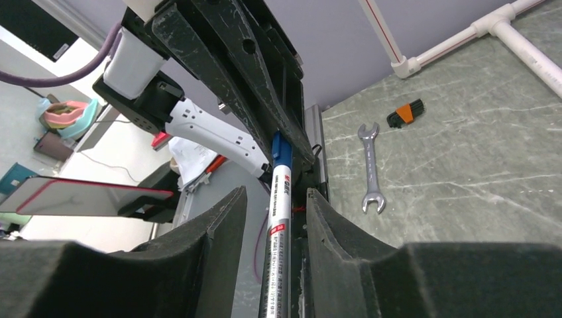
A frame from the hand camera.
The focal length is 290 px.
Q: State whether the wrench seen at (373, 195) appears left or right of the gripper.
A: right
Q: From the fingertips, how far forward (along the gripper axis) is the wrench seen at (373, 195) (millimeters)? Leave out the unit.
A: 209
